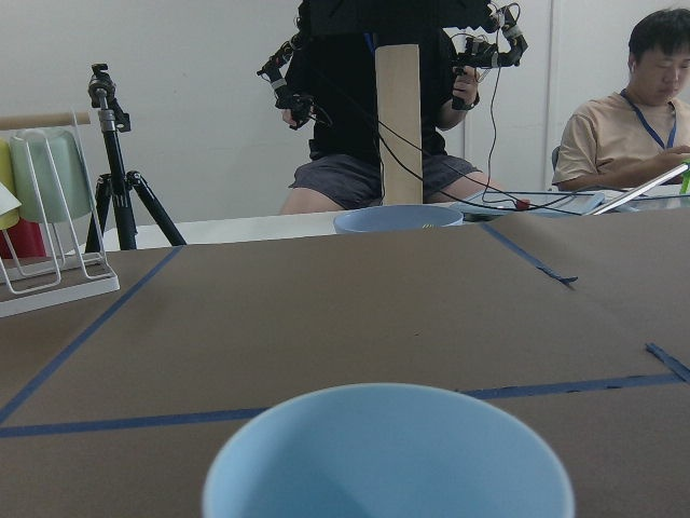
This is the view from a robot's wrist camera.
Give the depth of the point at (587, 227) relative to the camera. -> ~24.5 in
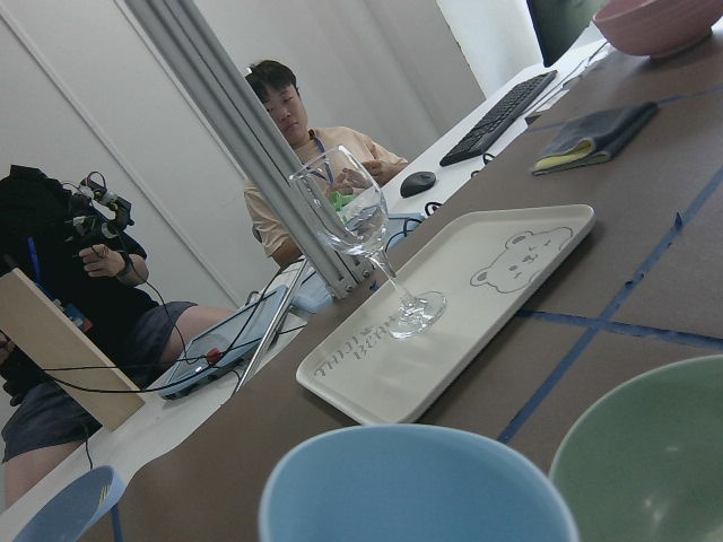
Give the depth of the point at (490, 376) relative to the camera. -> ~15.1 in
